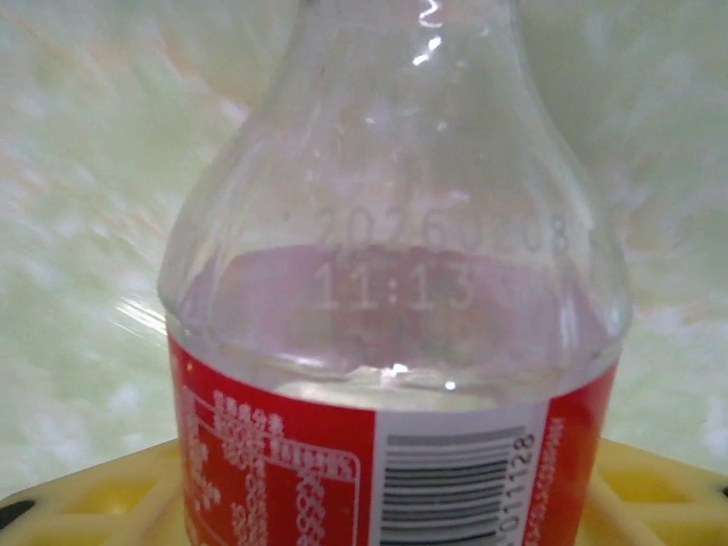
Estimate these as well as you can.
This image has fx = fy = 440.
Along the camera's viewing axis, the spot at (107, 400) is 0.21 m out.
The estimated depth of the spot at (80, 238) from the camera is 0.20 m.
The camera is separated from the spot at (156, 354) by 0.21 m.
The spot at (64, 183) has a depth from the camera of 0.20 m.
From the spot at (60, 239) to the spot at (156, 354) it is 0.07 m.
